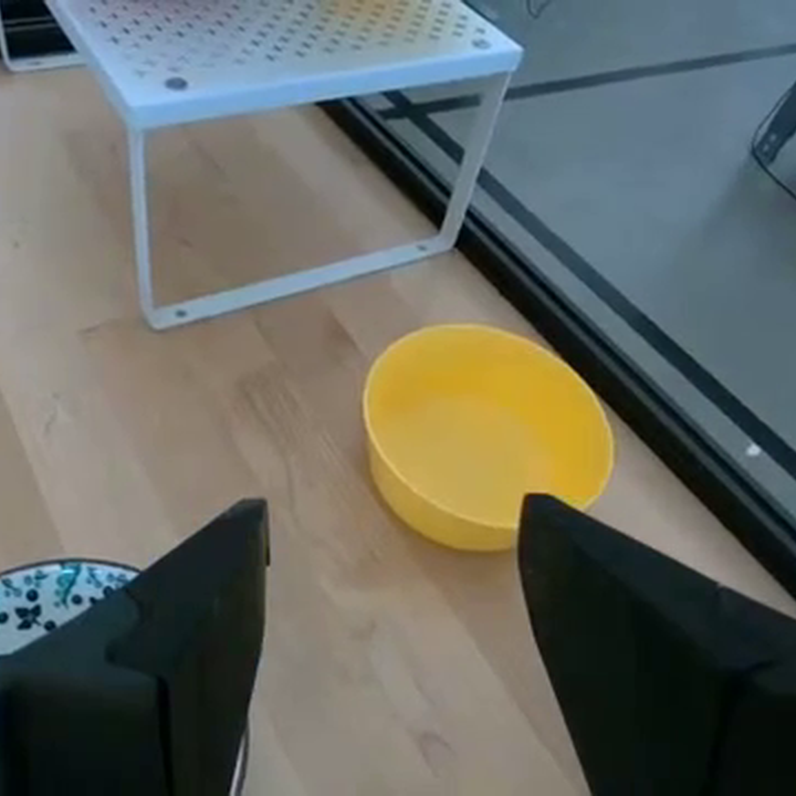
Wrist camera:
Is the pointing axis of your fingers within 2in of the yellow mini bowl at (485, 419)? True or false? false
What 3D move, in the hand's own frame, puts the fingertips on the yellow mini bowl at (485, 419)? right by 3.1in; down by 3.5in; forward by 10.5in
